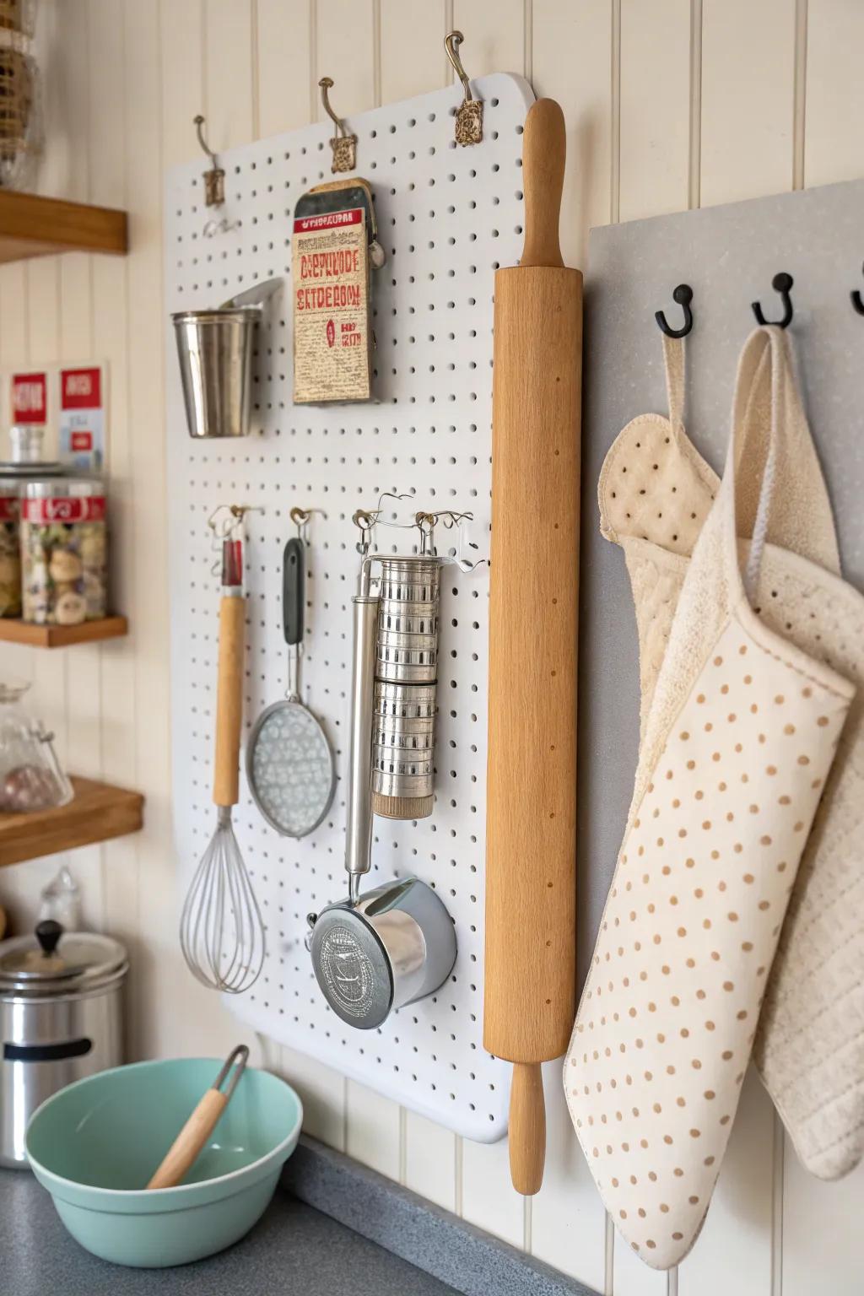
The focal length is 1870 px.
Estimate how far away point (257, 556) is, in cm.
102.8
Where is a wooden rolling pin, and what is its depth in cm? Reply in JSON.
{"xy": [530, 650], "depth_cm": 85.3}
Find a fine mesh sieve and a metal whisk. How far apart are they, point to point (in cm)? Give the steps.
Fine mesh sieve: at (290, 731), depth: about 100.9 cm
Metal whisk: at (223, 866), depth: about 105.8 cm
Difference across the image: about 8.9 cm
Depth difference = 105.8 - 100.9 = 4.9 cm
Distance = sqrt(difference across the image^2 + depth difference^2) = sqrt(8.9^2 + 4.9^2) = 10.2 cm
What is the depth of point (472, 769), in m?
0.914
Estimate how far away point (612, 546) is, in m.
0.860
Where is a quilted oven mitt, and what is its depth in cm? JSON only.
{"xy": [706, 846], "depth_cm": 77.3}
